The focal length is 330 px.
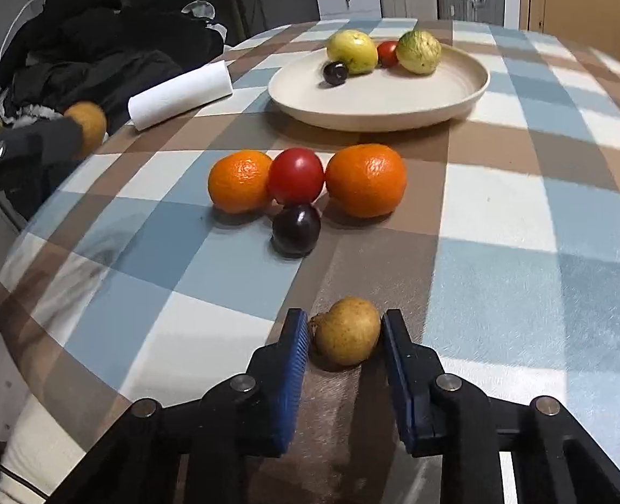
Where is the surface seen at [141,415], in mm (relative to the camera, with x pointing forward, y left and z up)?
(67, 42, -40)

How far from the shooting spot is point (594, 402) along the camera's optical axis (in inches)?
3.37

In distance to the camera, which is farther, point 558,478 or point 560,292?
point 560,292

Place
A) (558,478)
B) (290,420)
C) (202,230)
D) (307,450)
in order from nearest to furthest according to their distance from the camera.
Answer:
(558,478)
(290,420)
(307,450)
(202,230)

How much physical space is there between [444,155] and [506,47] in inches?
12.07

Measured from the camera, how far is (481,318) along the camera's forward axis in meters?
0.12

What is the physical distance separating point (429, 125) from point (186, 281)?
197 mm

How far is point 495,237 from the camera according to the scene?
5.86 inches

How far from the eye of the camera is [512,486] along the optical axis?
79mm

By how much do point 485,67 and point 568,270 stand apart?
19.8 centimetres

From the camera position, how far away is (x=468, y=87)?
0.796ft

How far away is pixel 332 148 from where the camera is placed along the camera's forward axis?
226mm

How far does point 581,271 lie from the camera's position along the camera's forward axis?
12.3cm

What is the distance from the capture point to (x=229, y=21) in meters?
1.76

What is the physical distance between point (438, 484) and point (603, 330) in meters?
0.10

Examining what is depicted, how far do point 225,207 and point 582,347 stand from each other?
0.625 feet

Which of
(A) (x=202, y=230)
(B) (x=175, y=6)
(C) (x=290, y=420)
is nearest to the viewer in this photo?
(C) (x=290, y=420)

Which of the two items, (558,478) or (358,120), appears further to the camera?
(358,120)

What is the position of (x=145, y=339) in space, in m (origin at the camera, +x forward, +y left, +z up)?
(0.154, 0.087, -0.046)

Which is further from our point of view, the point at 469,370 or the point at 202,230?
the point at 202,230

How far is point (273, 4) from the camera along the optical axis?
6.015 feet

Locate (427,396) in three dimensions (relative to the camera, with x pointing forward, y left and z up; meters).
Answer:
(0.073, -0.028, -0.036)

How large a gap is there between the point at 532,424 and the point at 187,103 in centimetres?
38.6
